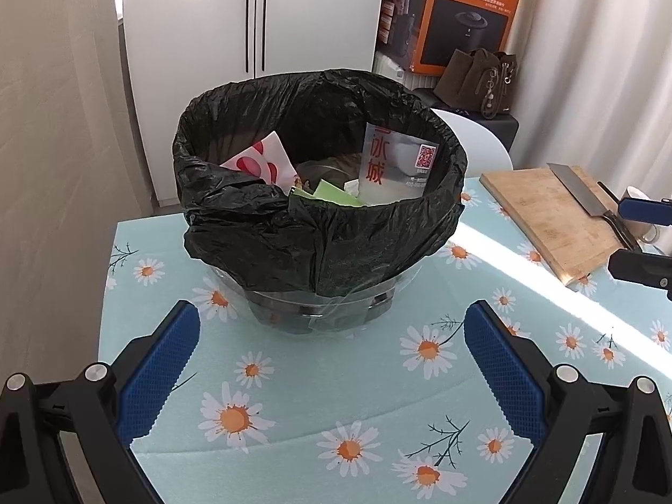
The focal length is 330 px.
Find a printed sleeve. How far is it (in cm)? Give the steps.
Pixel: (398, 171)
Edges: (361, 162), (426, 181)
Size in the image = √((426 − 361)² + (181 − 162)²) = 68 px
Actual size ≈ 6.1 cm
Distance from the camera = focal length × actual size ÷ size in the image = 330 × 6.1 ÷ 68 = 29.6 cm
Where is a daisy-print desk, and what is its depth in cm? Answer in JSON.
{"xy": [331, 398], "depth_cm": 26.7}
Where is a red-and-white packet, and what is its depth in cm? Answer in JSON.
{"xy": [259, 163], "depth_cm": 30.1}
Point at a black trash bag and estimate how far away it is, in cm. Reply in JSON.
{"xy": [315, 206], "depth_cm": 17.1}
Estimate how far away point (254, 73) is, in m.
1.188
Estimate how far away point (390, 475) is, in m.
0.212
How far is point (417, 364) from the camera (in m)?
0.298
